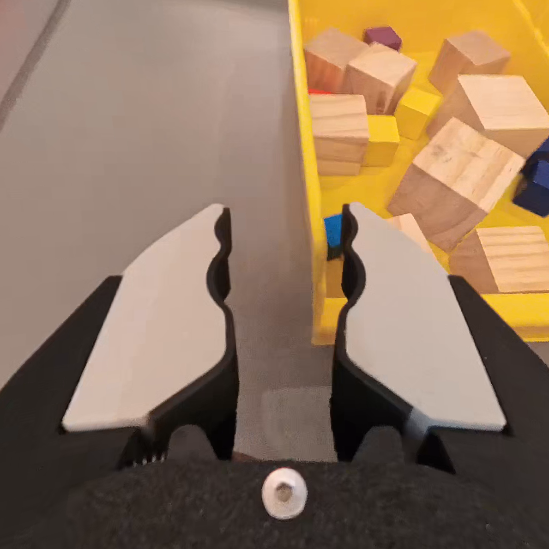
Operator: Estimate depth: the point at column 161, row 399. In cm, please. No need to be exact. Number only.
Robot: 7
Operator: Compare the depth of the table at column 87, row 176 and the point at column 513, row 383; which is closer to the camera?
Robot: point at column 513, row 383
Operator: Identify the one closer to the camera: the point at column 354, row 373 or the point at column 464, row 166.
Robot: point at column 354, row 373
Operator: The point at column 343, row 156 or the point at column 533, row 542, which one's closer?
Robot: point at column 533, row 542
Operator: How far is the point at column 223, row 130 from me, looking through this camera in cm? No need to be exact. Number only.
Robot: 28
